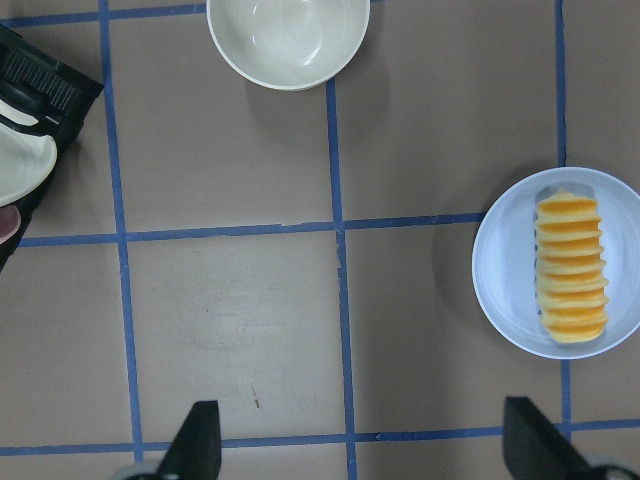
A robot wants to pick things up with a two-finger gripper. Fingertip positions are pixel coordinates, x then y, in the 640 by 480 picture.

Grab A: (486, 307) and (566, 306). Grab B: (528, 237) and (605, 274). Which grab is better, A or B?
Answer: B

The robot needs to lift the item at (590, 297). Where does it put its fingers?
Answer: [[524, 259], [608, 256]]

